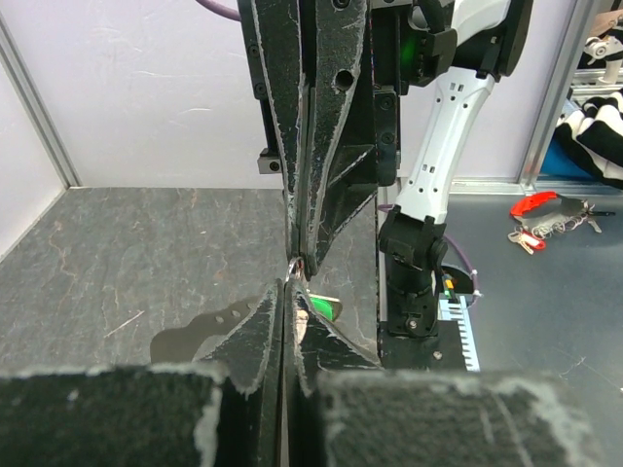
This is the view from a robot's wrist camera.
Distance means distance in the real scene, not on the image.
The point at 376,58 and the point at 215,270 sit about 57.9 centimeters from each other.
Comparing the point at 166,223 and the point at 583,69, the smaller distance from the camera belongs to the point at 166,223.
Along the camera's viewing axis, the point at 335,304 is 65.5 centimeters out.
